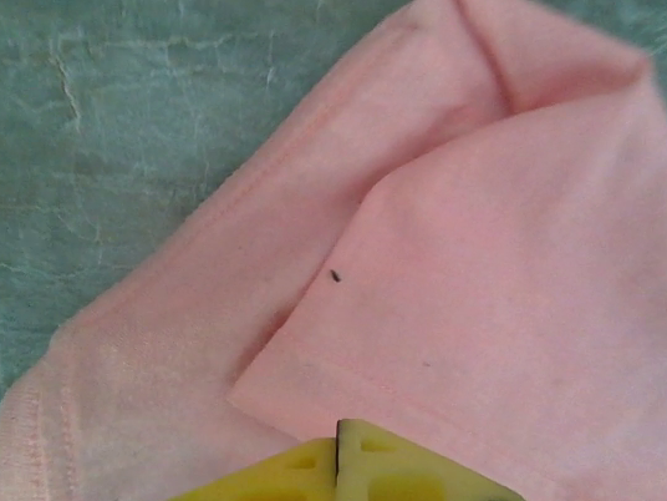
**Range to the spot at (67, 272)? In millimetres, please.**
120 mm

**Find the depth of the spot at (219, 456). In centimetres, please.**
12.7 cm

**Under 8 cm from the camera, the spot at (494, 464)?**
No

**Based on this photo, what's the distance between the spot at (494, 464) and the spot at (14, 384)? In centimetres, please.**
13.4 cm

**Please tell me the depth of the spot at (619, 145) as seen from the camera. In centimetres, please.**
12.4 cm

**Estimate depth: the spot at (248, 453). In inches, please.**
5.0 in

